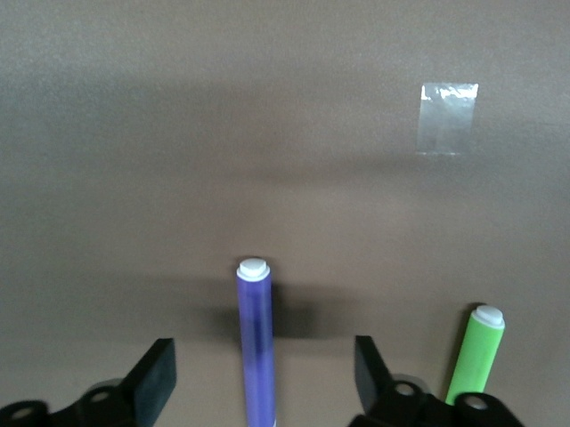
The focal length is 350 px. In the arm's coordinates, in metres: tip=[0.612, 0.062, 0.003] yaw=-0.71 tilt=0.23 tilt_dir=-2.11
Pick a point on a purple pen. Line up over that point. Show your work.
Purple pen: at (254, 277)
Going straight down, the gripper lands at: (266, 340)
Offset right in the image ≈ -0.004 m
Offset up in the image ≈ 0.034 m
Image right, in the arm's axes = (cos(yaw), sin(yaw)) = (cos(-0.71), sin(-0.71)) = (0.758, -0.652)
Image up, in the arm's axes = (-sin(yaw), cos(yaw)) = (0.652, 0.758)
Move = offset right × image right + offset up × image up = -0.004 × (0.758, -0.652) + 0.034 × (0.652, 0.758) = (0.019, 0.028) m
Target = tip + move = (0.612, 0.062) + (0.019, 0.028) = (0.631, 0.090) m
Length of the move = √(0.019² + 0.028²) = 0.034 m
Lined up already (within 0.02 m)? 0.034 ≥ 0.02, so no
